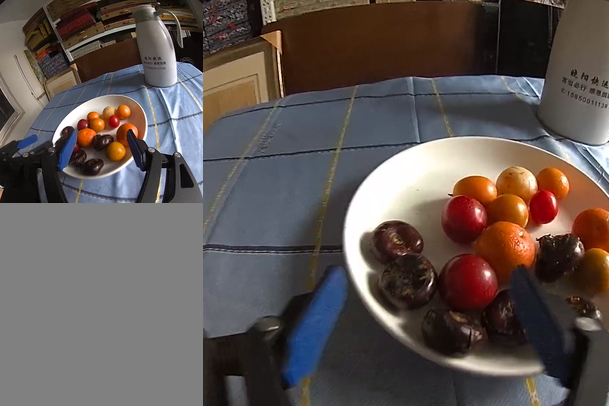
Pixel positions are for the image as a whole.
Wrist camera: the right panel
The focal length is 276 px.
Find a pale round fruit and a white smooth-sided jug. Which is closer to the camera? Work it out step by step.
Pale round fruit: pixel (515, 183), depth ≈ 25.5 cm
White smooth-sided jug: pixel (587, 73), depth ≈ 31.9 cm
Compare the depths: 25.5 < 31.9
Closer: pale round fruit
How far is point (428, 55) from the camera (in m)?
1.01
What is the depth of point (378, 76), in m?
1.03
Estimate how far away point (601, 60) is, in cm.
29.9
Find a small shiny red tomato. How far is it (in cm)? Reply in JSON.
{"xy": [543, 206], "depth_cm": 24.3}
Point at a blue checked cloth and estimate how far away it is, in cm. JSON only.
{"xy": [260, 191], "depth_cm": 29.3}
